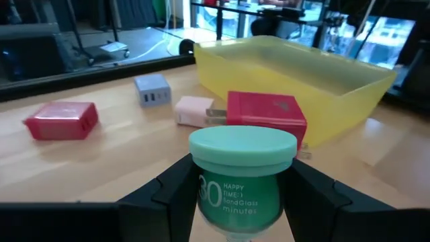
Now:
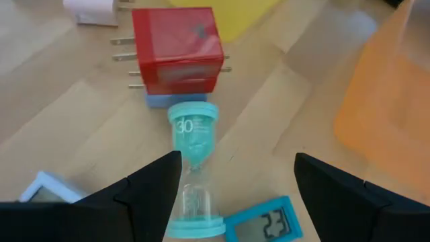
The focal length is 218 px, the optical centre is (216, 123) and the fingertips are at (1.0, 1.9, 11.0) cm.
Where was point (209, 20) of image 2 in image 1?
[293, 103]
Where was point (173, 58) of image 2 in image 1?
[259, 118]
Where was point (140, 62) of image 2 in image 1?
[228, 119]
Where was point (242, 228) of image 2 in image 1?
out of view
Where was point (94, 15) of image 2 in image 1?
[191, 115]
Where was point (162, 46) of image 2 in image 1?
[250, 110]
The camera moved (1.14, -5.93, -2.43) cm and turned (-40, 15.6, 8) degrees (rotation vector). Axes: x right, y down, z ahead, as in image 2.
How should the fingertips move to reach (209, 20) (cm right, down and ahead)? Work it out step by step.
In image 1: (293, 103)
Lens distortion: small
Corrected for the turn = (293, 103) rotated by (40, -15.6, -8) degrees = (228, -100)
Disparity in y = -100 - 20 = -120 px
Pixels from centre = -100 - 123 = -223 px
Depth = (focal length * move down - pixels from centre * move ahead) / disparity = (218 * (-5.93) - (-223) * (-2.43)) / (-120) = (-1292.74 - 541.89) / (-120) = -1834.63 / (-120) = 15.3 cm
Right of the camera = (x - centre x) * depth / focal length = (209 - 216) * 15.3 / 218 = -0.5 cm
Down from the camera = (y - centre y) * depth / focal length = (20 - 123) * 15.3 / 218 = -7.2 cm
Offset = (right, down, depth) - fingertips = (-0.5, -7.2, 15.3) - (1.0, 1.9, 11.0) = (-1.5, -9.1, 4.3) cm
Between the fingers? no
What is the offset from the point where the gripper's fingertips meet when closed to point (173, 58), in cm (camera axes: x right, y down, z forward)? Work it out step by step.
In image 1: (259, 118)
Lens distortion: small
Corrected for the turn = (259, 118) rotated by (40, -15.6, -8) degrees = (186, -71)
Disparity in y = -71 - 58 = -129 px
Pixels from centre = -71 - 123 = -194 px
Depth = (focal length * move down - pixels from centre * move ahead) / disparity = (218 * (-5.93) - (-194) * (-2.43)) / (-129) = (-1292.74 - 471.42) / (-129) = -1764.16 / (-129) = 13.7 cm
Right of the camera = (x - centre x) * depth / focal length = (173 - 216) * 13.7 / 218 = -2.7 cm
Down from the camera = (y - centre y) * depth / focal length = (58 - 123) * 13.7 / 218 = -4.1 cm
Offset = (right, down, depth) - fingertips = (-2.7, -4.1, 13.7) - (1.0, 1.9, 11.0) = (-3.7, -6.0, 2.7) cm
Between the fingers? no
